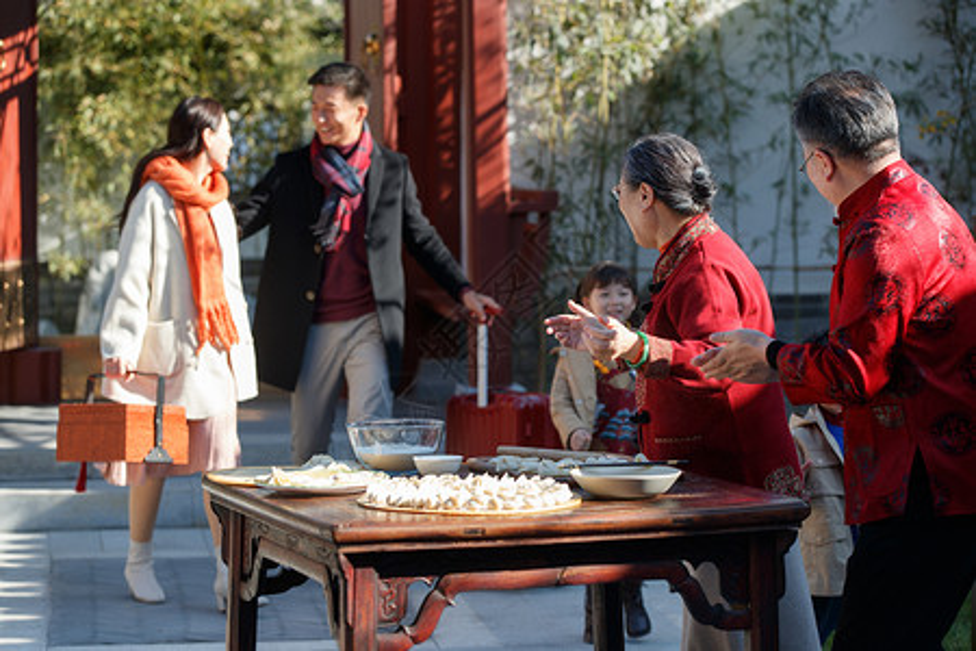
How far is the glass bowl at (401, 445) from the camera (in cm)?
502.9
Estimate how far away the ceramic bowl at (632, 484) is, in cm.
435.1
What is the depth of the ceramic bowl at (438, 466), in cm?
487.5
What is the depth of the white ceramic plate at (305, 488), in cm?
447.9
